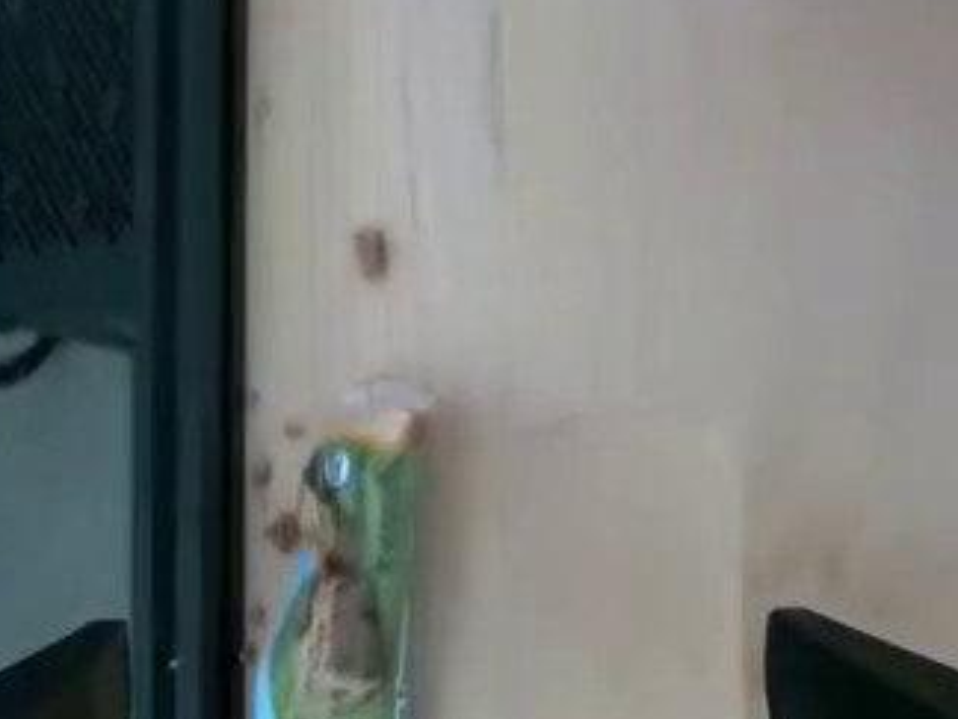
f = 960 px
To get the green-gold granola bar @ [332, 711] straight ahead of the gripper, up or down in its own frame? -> Shift down.
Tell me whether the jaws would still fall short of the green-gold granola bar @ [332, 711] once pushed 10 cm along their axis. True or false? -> false
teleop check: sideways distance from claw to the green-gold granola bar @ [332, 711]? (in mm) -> Roughly 15 mm to the left.
